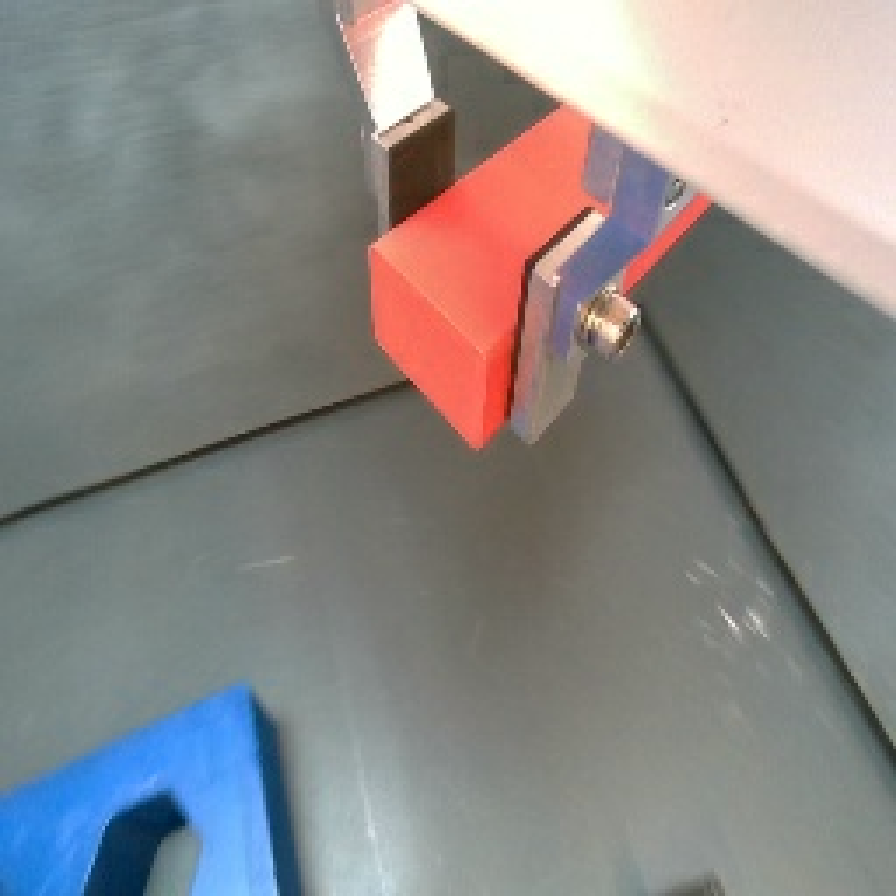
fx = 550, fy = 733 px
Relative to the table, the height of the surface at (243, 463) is 0.0 cm.
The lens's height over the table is 28.6 cm.
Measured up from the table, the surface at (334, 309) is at 4.2 cm.
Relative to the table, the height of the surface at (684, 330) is 1.9 cm.
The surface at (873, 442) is 5.3 cm above the table.
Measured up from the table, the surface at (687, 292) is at 2.8 cm.
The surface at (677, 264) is 3.1 cm above the table.
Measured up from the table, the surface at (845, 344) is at 6.4 cm.
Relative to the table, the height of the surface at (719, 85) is 25.2 cm.
